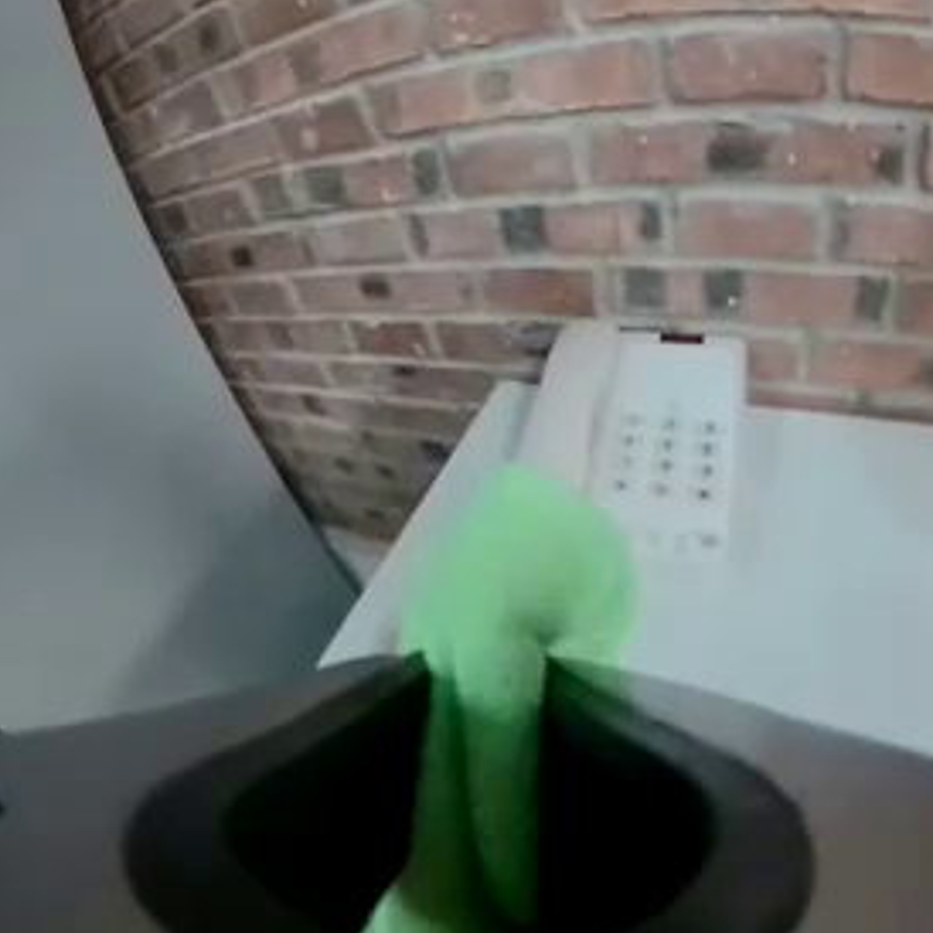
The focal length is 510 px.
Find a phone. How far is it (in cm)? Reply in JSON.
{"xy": [638, 413], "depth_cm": 38.9}
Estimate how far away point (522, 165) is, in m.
0.398
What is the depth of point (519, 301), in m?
0.482
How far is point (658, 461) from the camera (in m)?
0.360
